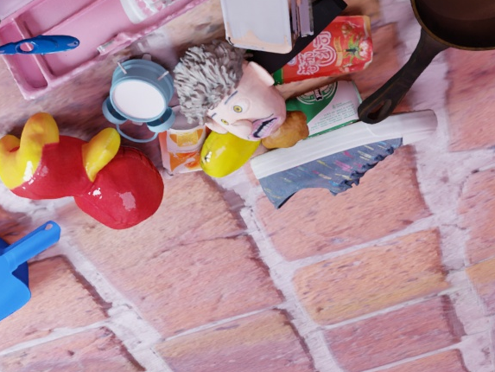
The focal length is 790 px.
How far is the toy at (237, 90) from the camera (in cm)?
89.5
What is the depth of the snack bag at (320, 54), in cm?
90.6
